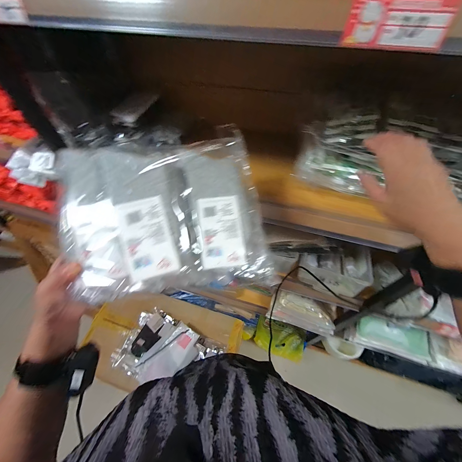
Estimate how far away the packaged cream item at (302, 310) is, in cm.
89.9
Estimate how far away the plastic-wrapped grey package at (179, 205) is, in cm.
30.5
